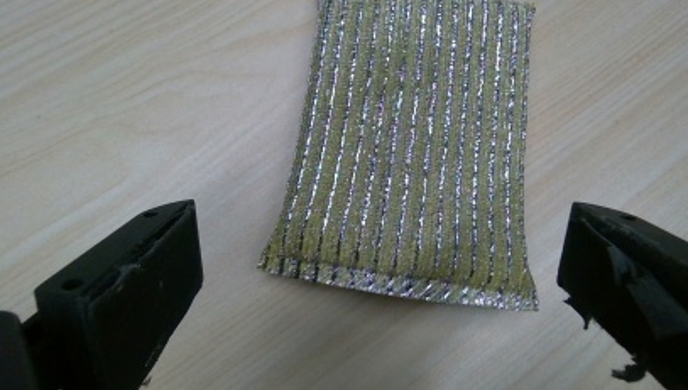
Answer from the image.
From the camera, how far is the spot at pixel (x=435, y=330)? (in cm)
Roughly 13.2 centimetres.
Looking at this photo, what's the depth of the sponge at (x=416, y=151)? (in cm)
14.8 centimetres, roughly.
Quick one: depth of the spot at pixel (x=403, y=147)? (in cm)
Depth: 14.8 centimetres.
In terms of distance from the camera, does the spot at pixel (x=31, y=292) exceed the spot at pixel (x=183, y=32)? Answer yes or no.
No.
